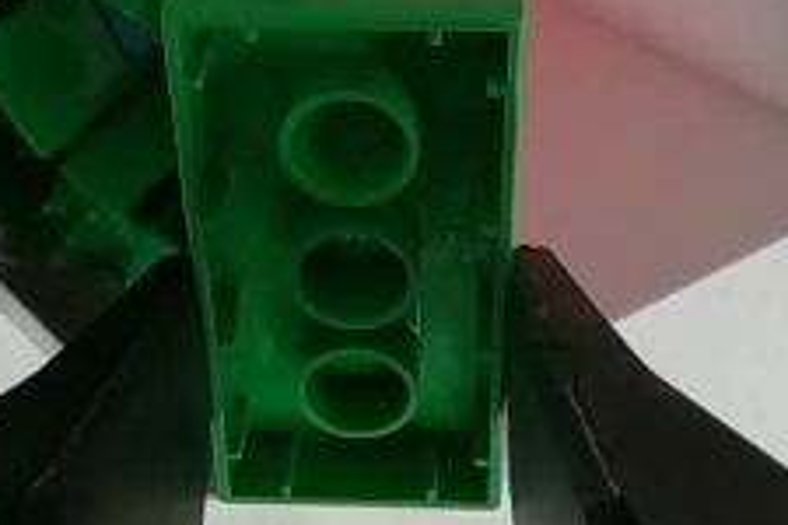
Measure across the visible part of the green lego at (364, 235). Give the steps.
True span ≈ 3.0 cm
Endpoints: (191, 230), (509, 240)
Span in the image = √((509 − 191)² + (240 − 230)²) = 318 px
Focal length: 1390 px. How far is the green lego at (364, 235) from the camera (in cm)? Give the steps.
Depth = focal length × true span / span in the image = 1390 × 3.0 / 318 = 13.1 cm
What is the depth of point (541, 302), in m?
0.123
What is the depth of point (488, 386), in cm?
14.7
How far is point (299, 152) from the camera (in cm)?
12.5
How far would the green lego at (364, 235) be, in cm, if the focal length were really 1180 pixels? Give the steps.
Depth = focal length × true span / span in the image = 1180 × 3.0 / 318 = 11.1 cm
